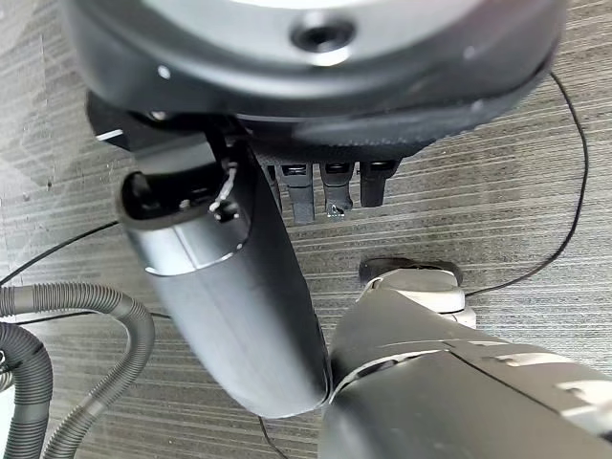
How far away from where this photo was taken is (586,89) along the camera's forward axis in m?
0.501

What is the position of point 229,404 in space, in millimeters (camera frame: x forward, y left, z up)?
(799, 206, -450)

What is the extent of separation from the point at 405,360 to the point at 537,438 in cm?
4.8

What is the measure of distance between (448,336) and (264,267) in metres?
0.106

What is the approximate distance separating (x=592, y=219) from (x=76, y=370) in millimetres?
1518

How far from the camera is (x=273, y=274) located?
73 mm

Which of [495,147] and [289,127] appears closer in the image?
[289,127]

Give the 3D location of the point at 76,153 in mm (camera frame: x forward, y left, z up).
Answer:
(970, 763, 292)

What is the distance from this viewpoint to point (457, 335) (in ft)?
0.438

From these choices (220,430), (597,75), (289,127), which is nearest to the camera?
(289,127)

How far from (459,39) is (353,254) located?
0.623m

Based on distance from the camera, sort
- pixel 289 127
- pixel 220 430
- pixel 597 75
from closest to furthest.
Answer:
pixel 289 127, pixel 597 75, pixel 220 430

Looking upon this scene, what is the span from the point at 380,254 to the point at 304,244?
179 millimetres

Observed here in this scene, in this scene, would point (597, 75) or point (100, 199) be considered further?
point (100, 199)

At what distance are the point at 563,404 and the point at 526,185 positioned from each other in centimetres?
58.7

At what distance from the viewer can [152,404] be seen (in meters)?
0.908

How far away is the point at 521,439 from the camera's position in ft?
0.239

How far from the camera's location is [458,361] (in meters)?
0.110

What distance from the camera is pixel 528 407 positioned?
0.083 metres

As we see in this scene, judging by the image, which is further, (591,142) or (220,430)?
(220,430)

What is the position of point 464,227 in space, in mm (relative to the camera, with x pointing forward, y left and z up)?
(578, -318, 27)

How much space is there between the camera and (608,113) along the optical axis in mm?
491

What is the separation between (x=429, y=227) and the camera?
0.599 meters
